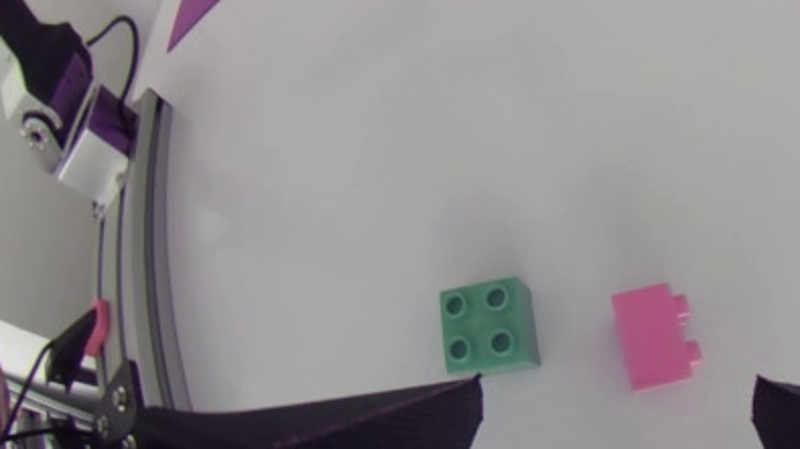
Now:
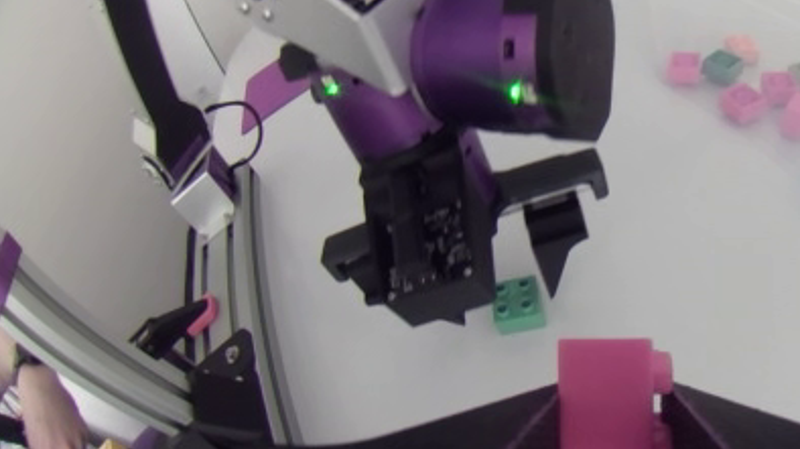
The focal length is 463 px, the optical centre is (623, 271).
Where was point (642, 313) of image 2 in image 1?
[711, 336]
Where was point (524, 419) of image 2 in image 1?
on the gripper
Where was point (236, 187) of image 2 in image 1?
[133, 132]
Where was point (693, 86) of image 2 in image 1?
out of view
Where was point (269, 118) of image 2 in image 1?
[196, 24]
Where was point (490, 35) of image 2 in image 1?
out of view
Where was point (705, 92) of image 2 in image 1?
out of view
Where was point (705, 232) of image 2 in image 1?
out of view
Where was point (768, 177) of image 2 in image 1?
out of view
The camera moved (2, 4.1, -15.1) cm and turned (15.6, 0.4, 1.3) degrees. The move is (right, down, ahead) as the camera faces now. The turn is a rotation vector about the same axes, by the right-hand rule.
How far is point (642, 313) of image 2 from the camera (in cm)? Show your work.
Same point in image 1: (711, 336)
Lens distortion: small
Corrected for the turn = (711, 336) rotated by (-15.6, -0.4, -1.3) degrees = (718, 471)
Shift in y = 471 - 313 = 158 px
Pixels from centre = 471 - 271 = 200 px
Depth = (focal length * move down - pixels from centre * move ahead) / shift = (463 * 4.1 - 200 * (-15.1)) / 158 = (1898.3 - (-3020)) / 158 = 4918.3 / 158 = 31.1 cm
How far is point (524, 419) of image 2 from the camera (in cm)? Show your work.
Same point in image 1: it moves with the camera, so can't triangulate
Estimated depth: about 7.2 cm
